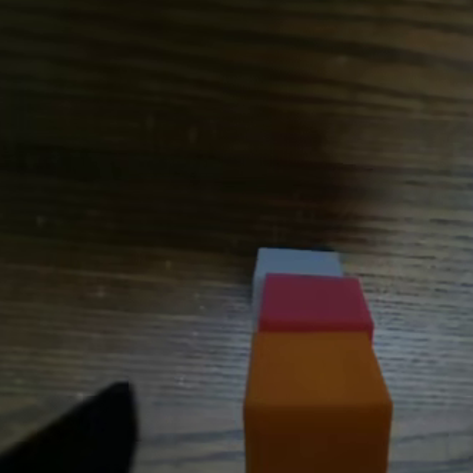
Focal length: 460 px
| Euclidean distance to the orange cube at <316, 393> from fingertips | 0.7 inches. |
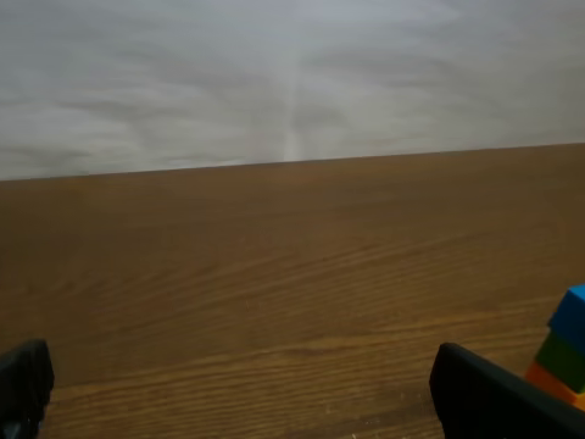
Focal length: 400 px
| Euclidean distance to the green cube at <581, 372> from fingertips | 8.8 inches. |
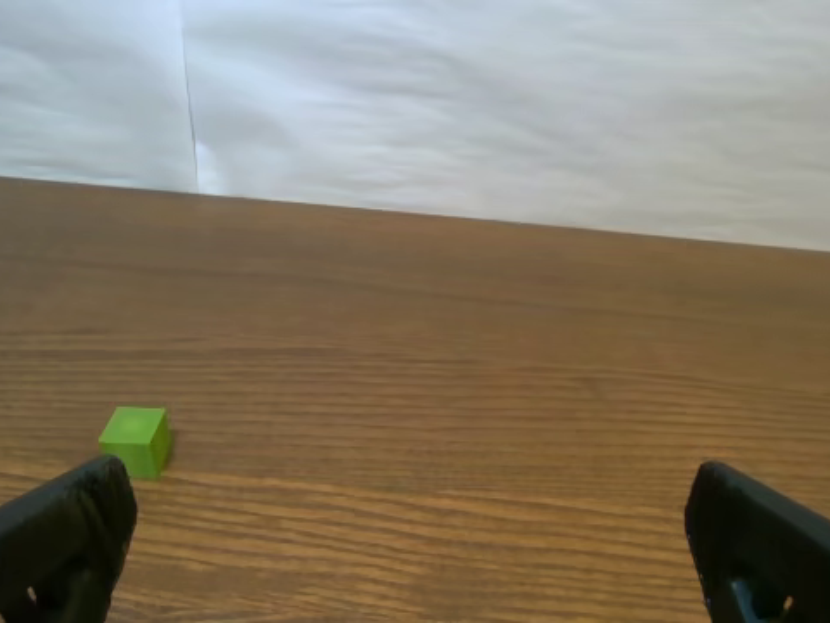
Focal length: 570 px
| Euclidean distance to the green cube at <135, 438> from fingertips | 9.7 inches. |
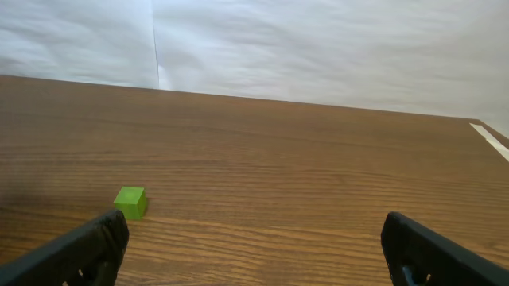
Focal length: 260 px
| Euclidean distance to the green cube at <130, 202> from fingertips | 9.6 inches. |
